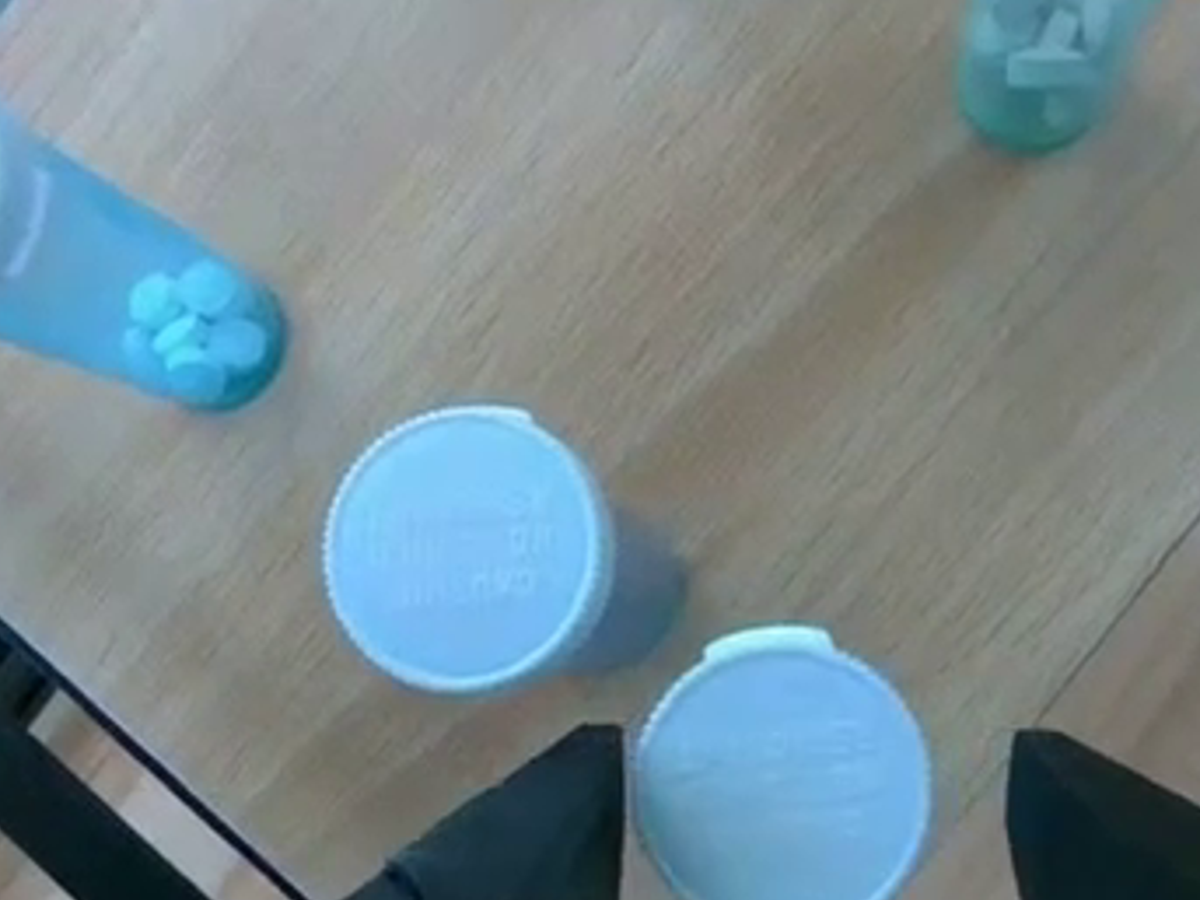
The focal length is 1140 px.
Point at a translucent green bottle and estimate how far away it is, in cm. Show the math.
Location: (1065, 1)
Edge pixels: (963, 50), (1135, 50)
Size in pixels = 1135 - 963 = 172 px
Physical size ~ 2.3 cm
Depth = focal length * physical size / size in pixels = 1140 * 2.3 / 172 = 15.2 cm
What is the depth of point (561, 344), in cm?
16.3
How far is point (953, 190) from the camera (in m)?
0.157
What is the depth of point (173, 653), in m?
0.170
